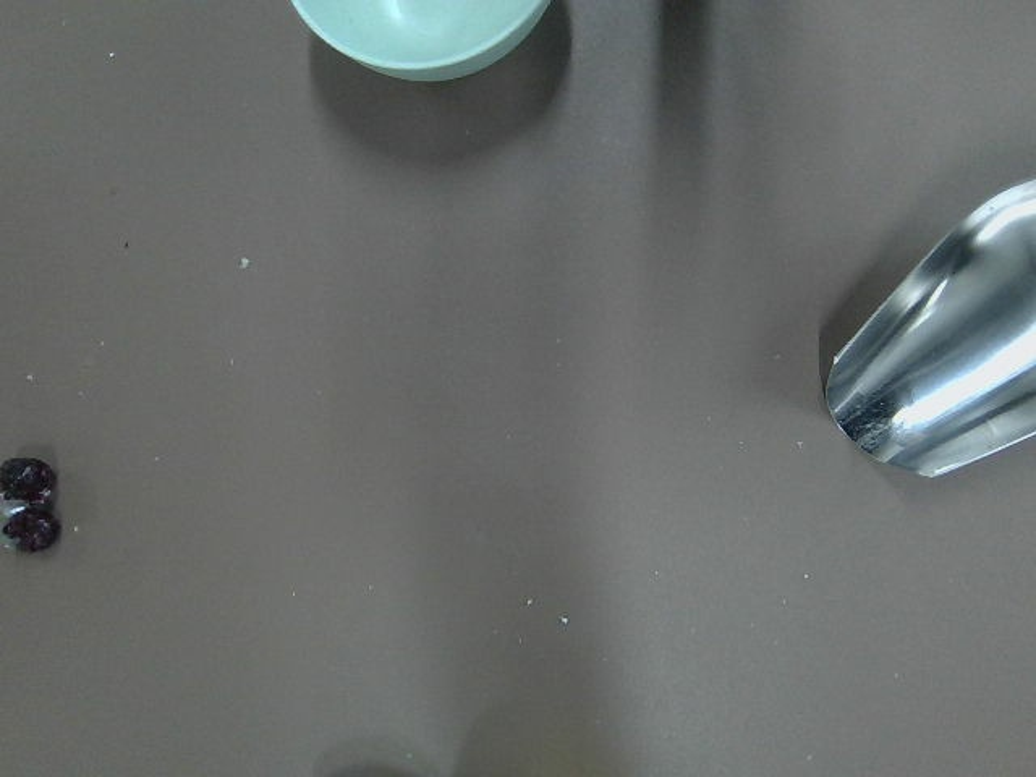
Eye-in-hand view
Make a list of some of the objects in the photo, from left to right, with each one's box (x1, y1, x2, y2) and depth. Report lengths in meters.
1. dark dried berry: [0, 458, 57, 502], 0.392 m
2. dark dried berry: [2, 507, 62, 552], 0.395 m
3. light green bowl: [291, 0, 550, 81], 0.371 m
4. metal scoop: [826, 181, 1036, 478], 0.328 m

